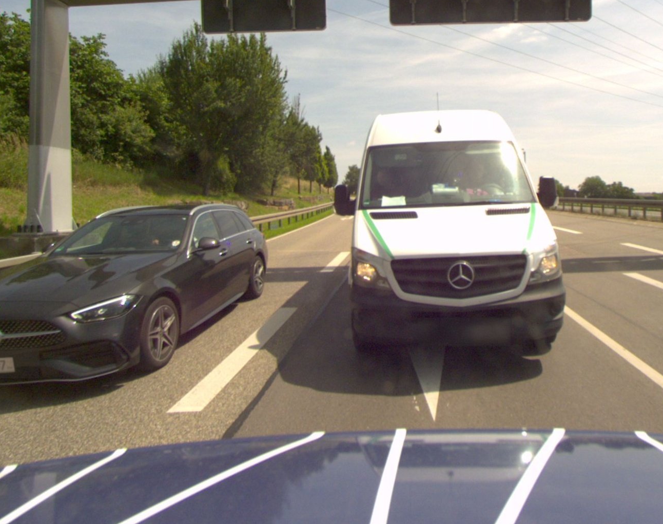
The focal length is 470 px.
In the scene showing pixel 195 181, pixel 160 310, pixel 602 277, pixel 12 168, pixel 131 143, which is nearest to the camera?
pixel 160 310

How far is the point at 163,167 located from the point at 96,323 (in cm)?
2121

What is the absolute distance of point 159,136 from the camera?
73.3ft

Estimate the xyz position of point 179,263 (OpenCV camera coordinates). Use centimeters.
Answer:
(-157, -2, 540)

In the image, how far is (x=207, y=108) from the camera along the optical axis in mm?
20275

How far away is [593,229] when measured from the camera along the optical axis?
16.3 metres

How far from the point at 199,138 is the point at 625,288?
19.7 meters

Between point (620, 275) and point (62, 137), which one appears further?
point (62, 137)

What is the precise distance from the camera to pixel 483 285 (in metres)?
3.62

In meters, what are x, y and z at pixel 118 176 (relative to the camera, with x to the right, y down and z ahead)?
(-7.71, -3.30, 18.54)

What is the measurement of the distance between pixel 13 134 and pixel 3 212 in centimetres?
501

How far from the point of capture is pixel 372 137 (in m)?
5.39

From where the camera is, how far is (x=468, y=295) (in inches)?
140

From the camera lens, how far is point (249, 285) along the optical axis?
8018mm

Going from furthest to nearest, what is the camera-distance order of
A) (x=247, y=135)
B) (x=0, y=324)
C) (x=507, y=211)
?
(x=247, y=135), (x=507, y=211), (x=0, y=324)

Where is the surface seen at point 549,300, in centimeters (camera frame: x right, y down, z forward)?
(182, 32, 370)

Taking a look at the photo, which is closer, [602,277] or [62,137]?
[602,277]

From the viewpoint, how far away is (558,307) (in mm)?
3720

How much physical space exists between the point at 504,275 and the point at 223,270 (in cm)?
382

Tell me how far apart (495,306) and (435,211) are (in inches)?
48.4

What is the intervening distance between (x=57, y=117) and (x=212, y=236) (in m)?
7.10

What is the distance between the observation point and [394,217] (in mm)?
4666

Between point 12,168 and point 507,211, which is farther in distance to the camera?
point 12,168
